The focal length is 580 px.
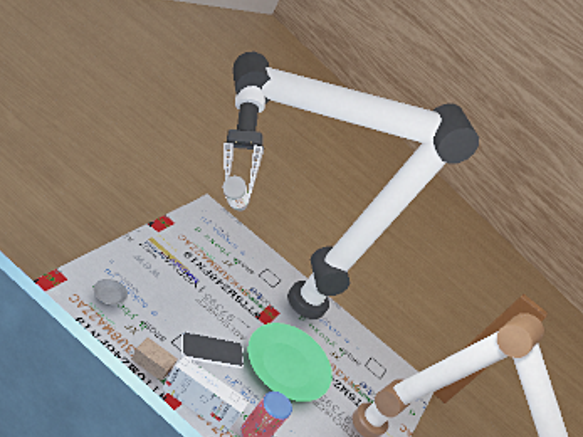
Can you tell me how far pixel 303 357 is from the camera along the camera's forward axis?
4.804ft

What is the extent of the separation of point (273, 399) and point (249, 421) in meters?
0.079

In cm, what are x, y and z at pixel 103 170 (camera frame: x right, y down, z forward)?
(-84.1, -21.0, 264.1)

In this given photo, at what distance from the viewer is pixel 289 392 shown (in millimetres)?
1345

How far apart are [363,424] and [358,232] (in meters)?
0.465

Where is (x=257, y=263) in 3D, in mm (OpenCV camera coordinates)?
(-96, 128, 1666)

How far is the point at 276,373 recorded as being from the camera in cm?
138.0

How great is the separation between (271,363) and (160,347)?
29.5 cm

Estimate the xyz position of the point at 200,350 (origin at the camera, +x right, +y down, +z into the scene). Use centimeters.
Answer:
(-21.0, 30.4, 132.2)

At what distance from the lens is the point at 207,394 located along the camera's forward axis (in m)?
1.161

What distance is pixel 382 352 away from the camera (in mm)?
1629

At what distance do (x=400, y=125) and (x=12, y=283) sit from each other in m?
0.860

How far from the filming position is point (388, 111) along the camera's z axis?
1.323 m

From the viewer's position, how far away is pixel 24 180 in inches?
93.15

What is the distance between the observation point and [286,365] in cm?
141.6

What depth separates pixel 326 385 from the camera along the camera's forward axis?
1.402m
